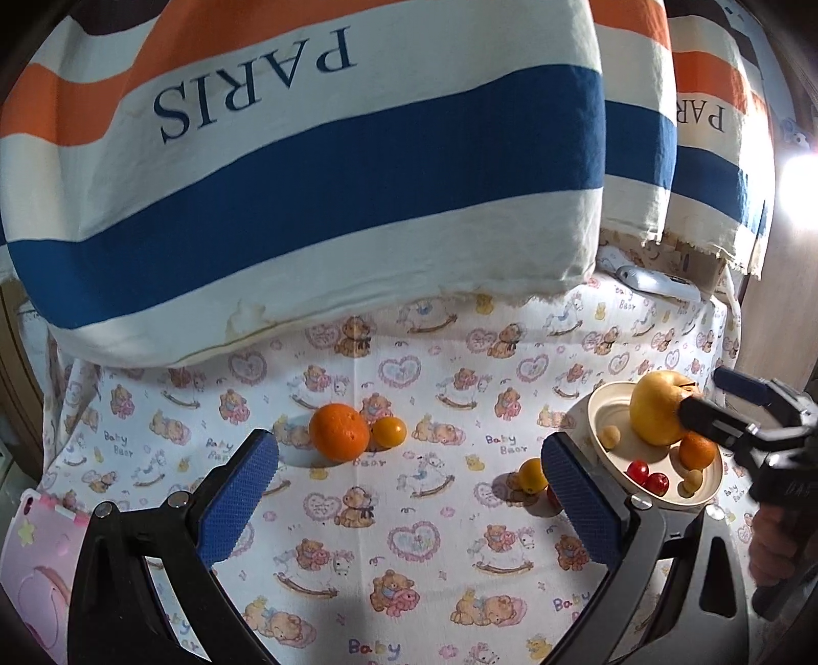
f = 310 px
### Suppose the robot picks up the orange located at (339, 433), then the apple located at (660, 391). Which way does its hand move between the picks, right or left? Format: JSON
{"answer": "right"}

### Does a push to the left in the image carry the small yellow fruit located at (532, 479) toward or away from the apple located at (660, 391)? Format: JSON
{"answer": "away from"}

